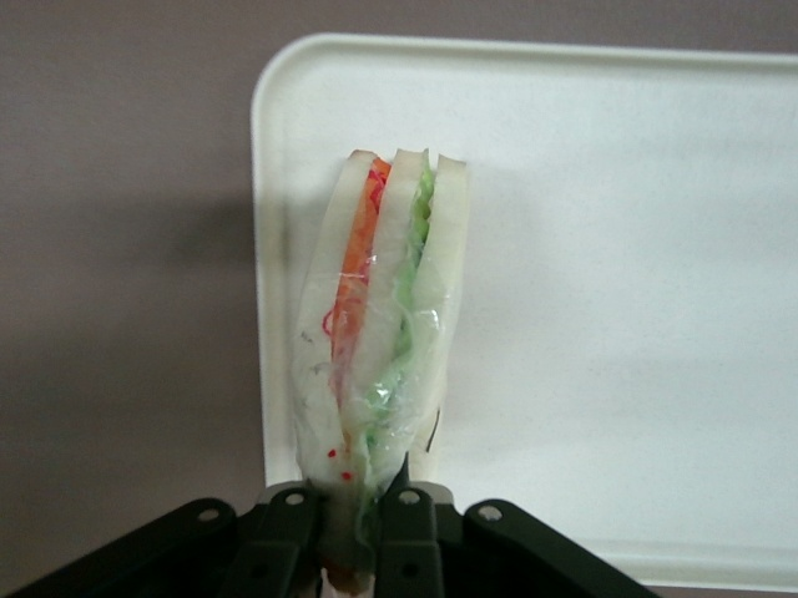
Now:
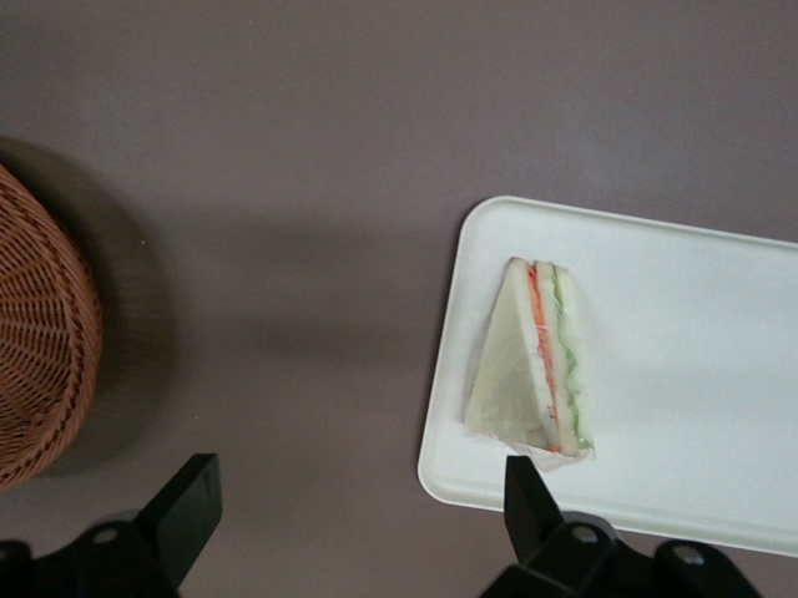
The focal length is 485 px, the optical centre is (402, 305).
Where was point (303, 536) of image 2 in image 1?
out of view
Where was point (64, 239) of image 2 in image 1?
out of view
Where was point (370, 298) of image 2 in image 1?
[134, 253]
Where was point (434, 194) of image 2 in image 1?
[200, 50]
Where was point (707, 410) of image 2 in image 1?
[728, 383]
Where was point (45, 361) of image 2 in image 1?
out of view
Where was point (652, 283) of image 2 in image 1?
[615, 172]
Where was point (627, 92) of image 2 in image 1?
out of view
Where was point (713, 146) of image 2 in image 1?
out of view
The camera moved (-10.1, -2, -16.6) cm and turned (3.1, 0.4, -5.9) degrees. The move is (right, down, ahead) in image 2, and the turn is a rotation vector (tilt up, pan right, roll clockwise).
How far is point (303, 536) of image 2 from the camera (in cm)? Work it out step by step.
Same point in image 1: out of view, so can't triangulate
Depth by eye ≈ 44.7 cm
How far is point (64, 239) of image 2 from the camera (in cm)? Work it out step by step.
Same point in image 1: out of view, so can't triangulate
Depth by eye ≈ 33.6 cm
